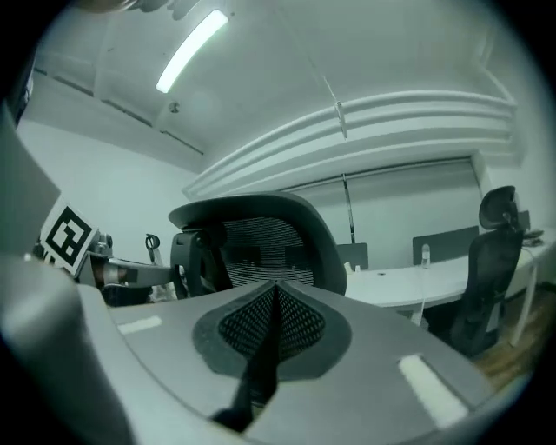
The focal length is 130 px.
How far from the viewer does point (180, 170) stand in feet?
6.79

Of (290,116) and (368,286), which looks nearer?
(368,286)

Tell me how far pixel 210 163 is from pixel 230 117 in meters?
0.99

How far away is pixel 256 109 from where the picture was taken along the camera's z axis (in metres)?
1.75

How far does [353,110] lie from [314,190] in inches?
37.30

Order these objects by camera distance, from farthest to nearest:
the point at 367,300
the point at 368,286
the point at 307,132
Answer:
the point at 307,132 → the point at 368,286 → the point at 367,300

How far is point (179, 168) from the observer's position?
2.05 meters

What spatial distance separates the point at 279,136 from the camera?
3.484ft

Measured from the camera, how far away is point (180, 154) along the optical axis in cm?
207.8

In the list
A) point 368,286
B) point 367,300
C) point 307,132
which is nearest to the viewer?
point 367,300

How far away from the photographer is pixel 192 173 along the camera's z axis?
2.31 meters

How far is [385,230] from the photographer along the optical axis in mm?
1114

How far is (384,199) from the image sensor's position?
1138 millimetres

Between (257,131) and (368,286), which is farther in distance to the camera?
(257,131)

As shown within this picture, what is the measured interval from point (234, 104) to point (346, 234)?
2515 mm

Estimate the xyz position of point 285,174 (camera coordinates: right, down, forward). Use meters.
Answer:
(0.080, -0.573, 1.593)

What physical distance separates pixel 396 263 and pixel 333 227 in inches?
30.53

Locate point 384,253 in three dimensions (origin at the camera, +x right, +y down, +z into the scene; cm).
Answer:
(106.3, 33.7, 109.4)

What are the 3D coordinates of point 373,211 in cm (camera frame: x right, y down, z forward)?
(97.9, -8.6, 119.4)

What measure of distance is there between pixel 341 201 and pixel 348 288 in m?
0.95

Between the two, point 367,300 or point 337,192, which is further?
point 337,192

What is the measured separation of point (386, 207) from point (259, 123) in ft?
7.05

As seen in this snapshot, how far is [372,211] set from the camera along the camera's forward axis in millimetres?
1198
